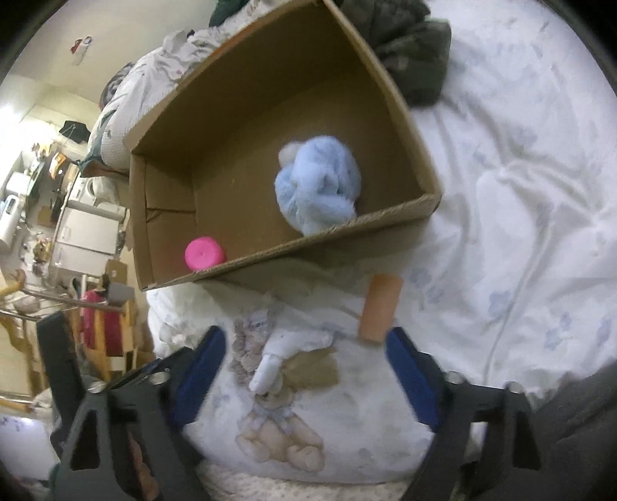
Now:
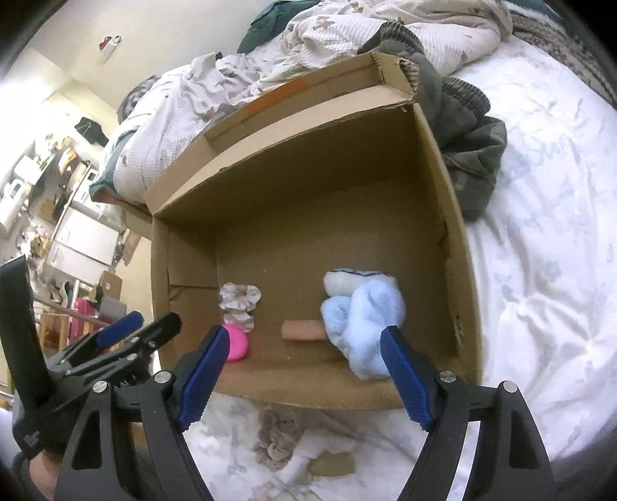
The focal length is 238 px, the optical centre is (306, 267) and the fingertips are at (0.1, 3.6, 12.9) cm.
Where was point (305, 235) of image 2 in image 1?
[264, 139]
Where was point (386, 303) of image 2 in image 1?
[333, 151]
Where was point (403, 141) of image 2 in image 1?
[330, 34]
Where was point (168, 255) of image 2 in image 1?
[145, 184]
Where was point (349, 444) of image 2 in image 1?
[324, 337]
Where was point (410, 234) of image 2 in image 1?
[360, 113]
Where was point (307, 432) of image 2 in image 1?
[277, 328]
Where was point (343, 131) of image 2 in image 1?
[273, 35]
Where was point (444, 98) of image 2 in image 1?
[378, 5]
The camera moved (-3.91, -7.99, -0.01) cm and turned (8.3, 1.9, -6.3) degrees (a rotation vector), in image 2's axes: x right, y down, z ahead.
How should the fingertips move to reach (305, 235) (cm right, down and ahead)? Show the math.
In image 1: (264, 139)
Lens distortion: too large to triangulate
Depth ~ 25.8 cm
Right of the camera = (x - centre x) * depth / focal length = (305 - 306) * 25.8 / 238 = -0.1 cm
Down from the camera = (y - centre y) * depth / focal length = (235 - 267) * 25.8 / 238 = -3.5 cm
From the fingertips = (right, down, depth) - fingertips = (-0.1, -3.5, 25.8) - (0.1, 3.6, 12.9) = (-0.2, -7.1, 12.9) cm
Is that point where the fingertips would close? no
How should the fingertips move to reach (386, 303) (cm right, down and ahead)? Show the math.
In image 1: (333, 151)
Lens distortion: too large to triangulate
Depth ~ 16.1 cm
Right of the camera ~ 5.7 cm
Down from the camera ~ 2.6 cm
From the fingertips = (right, down, depth) - fingertips = (5.7, 2.6, 16.1) - (0.1, 3.6, 12.9) = (5.6, -1.0, 3.2) cm
Is that point where the fingertips would close? no
